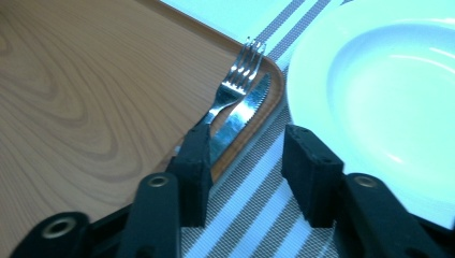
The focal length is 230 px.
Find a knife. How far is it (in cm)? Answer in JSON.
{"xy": [239, 117], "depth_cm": 18.9}
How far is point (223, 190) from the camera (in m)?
0.171
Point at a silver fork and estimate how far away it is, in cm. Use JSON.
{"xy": [234, 87], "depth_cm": 20.3}
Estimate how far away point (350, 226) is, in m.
0.068
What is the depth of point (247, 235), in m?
0.156
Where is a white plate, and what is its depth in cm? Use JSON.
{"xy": [370, 92], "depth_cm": 19.0}
